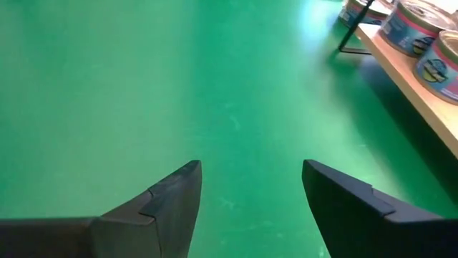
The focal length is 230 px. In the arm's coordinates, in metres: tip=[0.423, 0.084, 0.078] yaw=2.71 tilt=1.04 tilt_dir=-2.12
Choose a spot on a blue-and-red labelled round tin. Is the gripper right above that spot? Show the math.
Blue-and-red labelled round tin: at (379, 11)
Where the gripper would land: (224, 222)
Error right in the image ~ 0.246 m
Error up in the image ~ 0.343 m
Image right, in the arm's axes = (cos(yaw), sin(yaw)) = (cos(2.71), sin(2.71)) = (-0.908, 0.418)
Image up, in the arm's axes = (-sin(yaw), cos(yaw)) = (-0.418, -0.908)
Move = error right * image right + error up * image up = 0.246 * (-0.908, 0.418) + 0.343 * (-0.418, -0.908) = (-0.367, -0.209) m
Target = tip + move = (0.423, 0.084) + (-0.367, -0.209) = (0.056, -0.125) m
Length of the move = sqrt((-0.367)**2 + (-0.209)**2) = 0.422 m
Lined up (within 0.02 m)? 0.422 >= 0.02, so no
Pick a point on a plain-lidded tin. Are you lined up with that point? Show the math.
Plain-lidded tin: at (416, 22)
Where the gripper would land: (224, 222)
Error right in the image ~ 0.219 m
Error up in the image ~ 0.229 m
Image right, in the arm's axes = (cos(yaw), sin(yaw)) = (cos(2.71), sin(2.71)) = (-0.908, 0.418)
Image up, in the arm's axes = (-sin(yaw), cos(yaw)) = (-0.418, -0.908)
Move = error right * image right + error up * image up = 0.219 * (-0.908, 0.418) + 0.229 * (-0.418, -0.908) = (-0.295, -0.116) m
Target = tip + move = (0.423, 0.084) + (-0.295, -0.116) = (0.128, -0.032) m
Length of the move = sqrt((-0.295)**2 + (-0.116)**2) = 0.317 m
Lined up (within 0.02 m)? 0.317 >= 0.02, so no
